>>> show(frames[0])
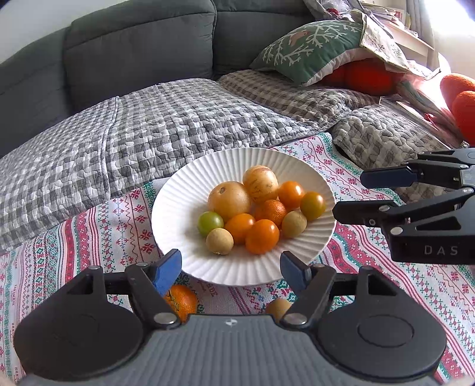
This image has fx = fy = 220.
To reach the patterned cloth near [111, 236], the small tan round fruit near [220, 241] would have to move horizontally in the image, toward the left.
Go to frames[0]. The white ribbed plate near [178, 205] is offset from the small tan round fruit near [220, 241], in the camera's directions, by 5.4 centimetres left, 3.5 centimetres up and 5.7 centimetres forward.
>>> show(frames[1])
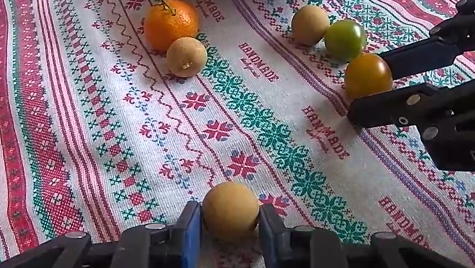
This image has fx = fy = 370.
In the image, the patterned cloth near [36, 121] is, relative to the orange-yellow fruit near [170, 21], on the left.
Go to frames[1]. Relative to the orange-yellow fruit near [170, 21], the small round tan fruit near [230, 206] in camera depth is closer.
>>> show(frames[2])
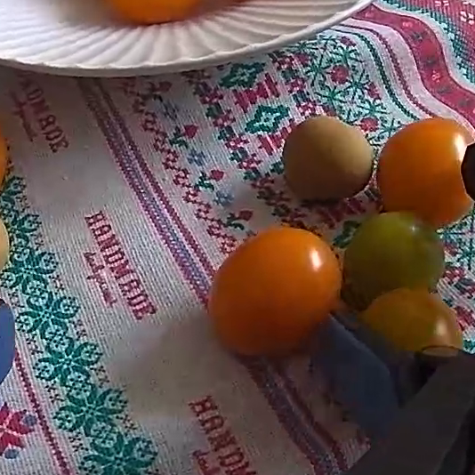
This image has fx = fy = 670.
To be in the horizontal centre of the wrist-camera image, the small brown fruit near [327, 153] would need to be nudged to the left.
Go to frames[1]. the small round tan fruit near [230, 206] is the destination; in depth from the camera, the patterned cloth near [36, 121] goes closer
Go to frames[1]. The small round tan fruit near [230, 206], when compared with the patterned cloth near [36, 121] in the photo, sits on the right.
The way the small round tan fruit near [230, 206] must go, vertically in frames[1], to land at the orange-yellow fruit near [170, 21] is up.
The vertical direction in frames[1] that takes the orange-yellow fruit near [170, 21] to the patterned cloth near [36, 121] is down.
